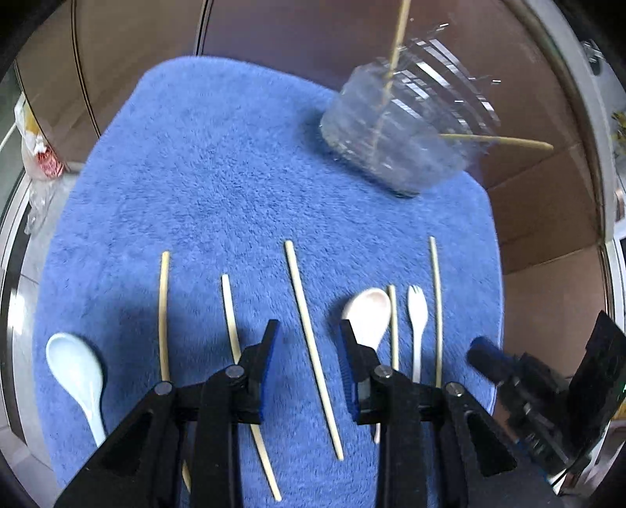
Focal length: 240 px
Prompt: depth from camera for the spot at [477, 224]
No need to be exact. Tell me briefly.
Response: About 32 cm.

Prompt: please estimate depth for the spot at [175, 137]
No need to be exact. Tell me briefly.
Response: Depth: 17 cm.

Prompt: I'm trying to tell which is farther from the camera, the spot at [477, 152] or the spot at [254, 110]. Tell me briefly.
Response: The spot at [254, 110], it's more distant.

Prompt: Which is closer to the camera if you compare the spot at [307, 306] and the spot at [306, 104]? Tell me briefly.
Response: The spot at [307, 306] sits closer.

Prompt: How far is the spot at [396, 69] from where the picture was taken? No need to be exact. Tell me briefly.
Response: Close to 13 cm.

